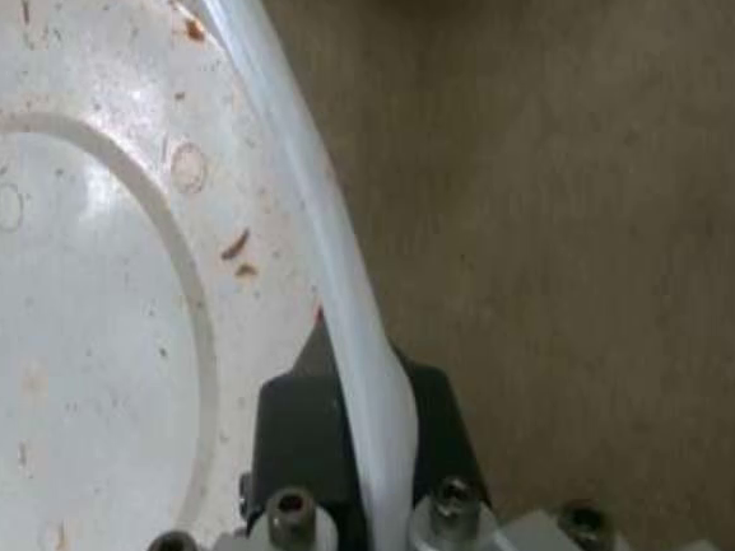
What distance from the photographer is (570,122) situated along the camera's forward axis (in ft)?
2.52

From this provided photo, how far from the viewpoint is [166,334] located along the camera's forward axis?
17.4cm

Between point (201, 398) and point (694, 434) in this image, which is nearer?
point (201, 398)

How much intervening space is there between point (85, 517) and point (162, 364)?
1.79 inches

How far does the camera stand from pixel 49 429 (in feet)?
0.59

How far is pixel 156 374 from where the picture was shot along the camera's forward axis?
175 millimetres

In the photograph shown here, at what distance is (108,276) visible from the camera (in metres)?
0.17

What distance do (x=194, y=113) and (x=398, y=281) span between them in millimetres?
700

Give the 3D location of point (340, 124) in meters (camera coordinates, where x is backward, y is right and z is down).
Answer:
(-0.862, -0.039, -0.155)

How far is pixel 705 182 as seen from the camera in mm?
729

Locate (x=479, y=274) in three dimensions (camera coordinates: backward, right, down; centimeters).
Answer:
(-82.4, 14.1, 0.0)

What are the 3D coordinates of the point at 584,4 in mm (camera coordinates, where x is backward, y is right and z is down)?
(-749, 243, -231)

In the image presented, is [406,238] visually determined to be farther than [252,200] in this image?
Yes

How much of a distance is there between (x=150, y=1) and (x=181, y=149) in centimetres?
3.0

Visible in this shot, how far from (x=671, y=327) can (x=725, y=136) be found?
16.5 cm

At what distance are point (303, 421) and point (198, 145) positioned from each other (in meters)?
0.08

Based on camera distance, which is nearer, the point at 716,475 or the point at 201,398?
the point at 201,398

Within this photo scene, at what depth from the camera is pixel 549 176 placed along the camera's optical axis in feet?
2.57

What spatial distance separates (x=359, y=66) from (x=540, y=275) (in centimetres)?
30.9

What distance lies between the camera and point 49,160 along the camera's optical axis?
0.17 meters

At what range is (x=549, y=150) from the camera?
779 millimetres
